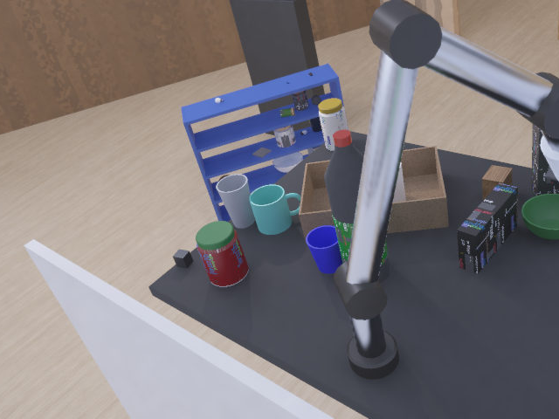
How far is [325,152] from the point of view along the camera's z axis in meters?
1.566

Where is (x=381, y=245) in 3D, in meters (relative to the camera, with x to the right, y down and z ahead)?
(0.142, 0.051, 0.829)

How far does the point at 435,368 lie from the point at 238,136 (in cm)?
169.2

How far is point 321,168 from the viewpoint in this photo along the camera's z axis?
1.395 m

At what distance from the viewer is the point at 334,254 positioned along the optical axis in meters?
1.150

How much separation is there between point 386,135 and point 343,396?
44.7cm

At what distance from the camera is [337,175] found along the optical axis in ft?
3.286

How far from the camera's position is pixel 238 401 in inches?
29.66

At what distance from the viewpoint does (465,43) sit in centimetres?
69.0

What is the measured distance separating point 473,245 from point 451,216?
0.634 ft

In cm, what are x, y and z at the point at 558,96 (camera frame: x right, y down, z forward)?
(33.3, -13.5, 70.5)

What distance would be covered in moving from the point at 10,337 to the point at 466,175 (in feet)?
7.113

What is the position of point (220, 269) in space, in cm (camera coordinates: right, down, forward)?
(-11.8, 12.0, 118.6)

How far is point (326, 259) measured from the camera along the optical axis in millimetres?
1154

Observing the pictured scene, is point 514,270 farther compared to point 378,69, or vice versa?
point 514,270

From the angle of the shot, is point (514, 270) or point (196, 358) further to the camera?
point (514, 270)

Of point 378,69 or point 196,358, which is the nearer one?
point 378,69

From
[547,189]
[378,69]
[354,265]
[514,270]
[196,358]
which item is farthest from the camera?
[547,189]

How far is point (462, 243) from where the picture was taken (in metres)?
1.071

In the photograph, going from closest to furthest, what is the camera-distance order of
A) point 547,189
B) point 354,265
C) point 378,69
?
point 378,69 < point 354,265 < point 547,189

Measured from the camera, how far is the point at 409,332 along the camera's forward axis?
3.342ft

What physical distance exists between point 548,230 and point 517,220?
92 mm

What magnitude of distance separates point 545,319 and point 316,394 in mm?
1182
